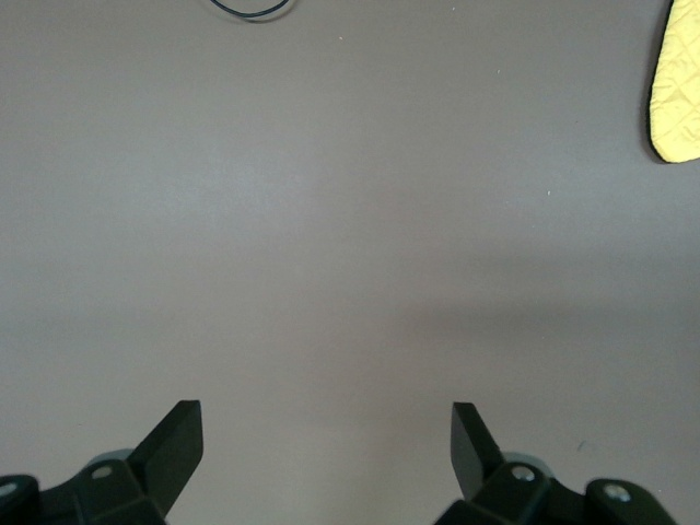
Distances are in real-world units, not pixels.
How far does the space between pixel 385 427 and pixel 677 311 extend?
1.485 ft

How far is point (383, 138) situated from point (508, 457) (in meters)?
0.50

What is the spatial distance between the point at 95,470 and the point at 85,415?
0.67m

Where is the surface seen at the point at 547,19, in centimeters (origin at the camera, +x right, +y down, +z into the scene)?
(25.9, -33.1, 56.1)

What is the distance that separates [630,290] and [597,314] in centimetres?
5.6

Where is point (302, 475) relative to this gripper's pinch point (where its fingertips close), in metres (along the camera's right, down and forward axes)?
(-0.068, 0.257, 0.483)

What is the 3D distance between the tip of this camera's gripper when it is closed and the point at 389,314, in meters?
0.45

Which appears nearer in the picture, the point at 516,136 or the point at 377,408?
the point at 516,136

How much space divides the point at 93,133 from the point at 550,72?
2.104 feet

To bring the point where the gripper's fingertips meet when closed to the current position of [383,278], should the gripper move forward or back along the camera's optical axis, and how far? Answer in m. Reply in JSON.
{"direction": "forward", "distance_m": 0.443}

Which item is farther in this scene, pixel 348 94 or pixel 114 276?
pixel 114 276

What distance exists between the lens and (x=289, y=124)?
0.59 metres

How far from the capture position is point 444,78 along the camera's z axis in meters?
0.57

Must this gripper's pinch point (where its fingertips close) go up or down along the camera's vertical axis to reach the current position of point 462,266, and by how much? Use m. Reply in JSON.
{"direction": "up", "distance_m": 0.063}

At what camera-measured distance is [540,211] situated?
590 millimetres

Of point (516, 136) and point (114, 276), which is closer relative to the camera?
point (516, 136)

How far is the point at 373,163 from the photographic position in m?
0.59

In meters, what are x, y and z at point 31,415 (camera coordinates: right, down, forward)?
(-0.499, 0.229, 0.651)

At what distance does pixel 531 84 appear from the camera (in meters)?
0.57

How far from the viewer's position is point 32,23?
583 mm

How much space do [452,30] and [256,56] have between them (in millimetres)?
268

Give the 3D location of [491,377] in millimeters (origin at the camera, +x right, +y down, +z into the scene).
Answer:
(203, 163, 621)

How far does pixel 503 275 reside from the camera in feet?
1.98

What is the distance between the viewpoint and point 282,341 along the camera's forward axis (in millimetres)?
624

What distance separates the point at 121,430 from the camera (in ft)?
2.13
